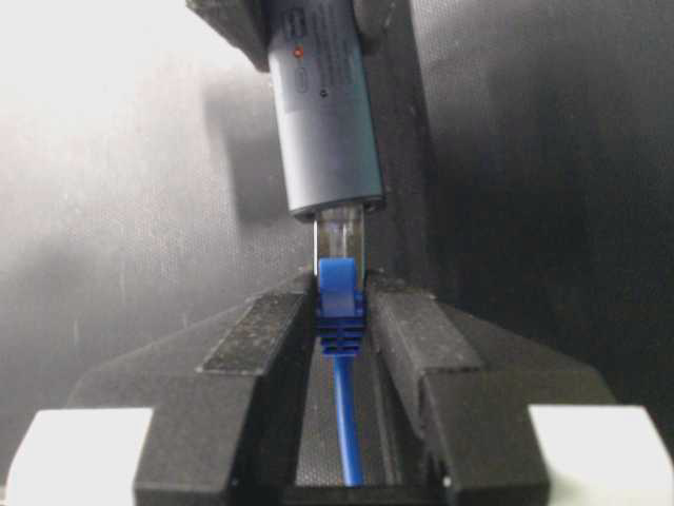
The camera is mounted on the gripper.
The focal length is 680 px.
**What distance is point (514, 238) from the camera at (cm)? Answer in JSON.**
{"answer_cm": 18}

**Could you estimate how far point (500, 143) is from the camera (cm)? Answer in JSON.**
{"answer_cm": 18}

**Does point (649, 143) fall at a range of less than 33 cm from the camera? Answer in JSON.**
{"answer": true}

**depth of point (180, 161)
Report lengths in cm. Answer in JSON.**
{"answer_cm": 19}

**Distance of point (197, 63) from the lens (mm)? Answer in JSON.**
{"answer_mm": 199}

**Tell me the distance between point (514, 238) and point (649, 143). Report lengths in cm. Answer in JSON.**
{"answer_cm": 4}

